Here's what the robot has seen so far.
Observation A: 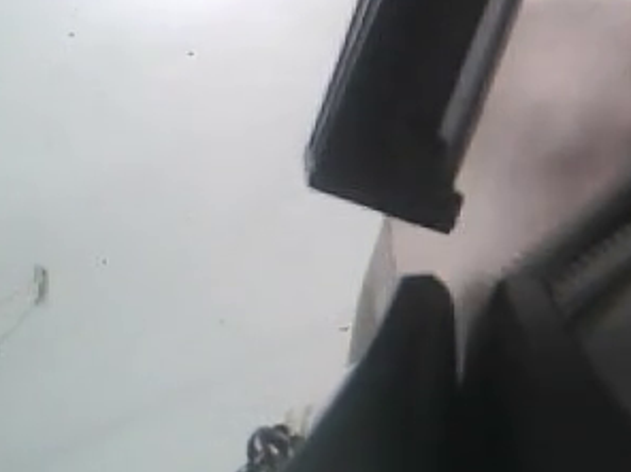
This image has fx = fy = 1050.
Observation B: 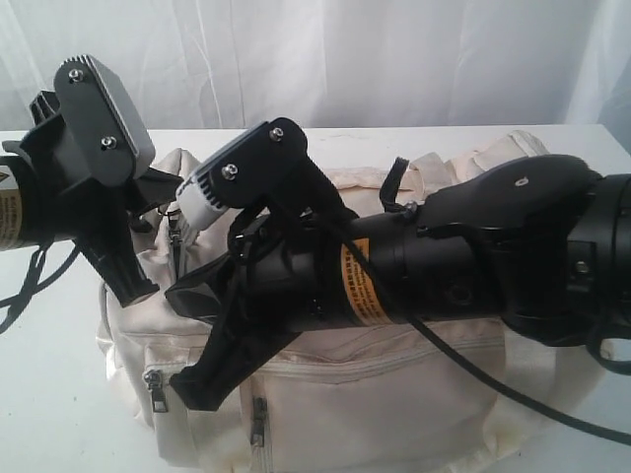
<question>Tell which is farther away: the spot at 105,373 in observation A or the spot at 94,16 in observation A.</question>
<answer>the spot at 94,16 in observation A</answer>
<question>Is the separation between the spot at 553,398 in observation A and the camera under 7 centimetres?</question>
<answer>no</answer>
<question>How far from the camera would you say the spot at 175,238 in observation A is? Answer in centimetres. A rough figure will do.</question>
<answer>38 centimetres</answer>
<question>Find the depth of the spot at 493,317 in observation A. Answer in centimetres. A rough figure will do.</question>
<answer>11 centimetres</answer>
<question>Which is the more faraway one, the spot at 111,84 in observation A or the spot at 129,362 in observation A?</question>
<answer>the spot at 111,84 in observation A</answer>
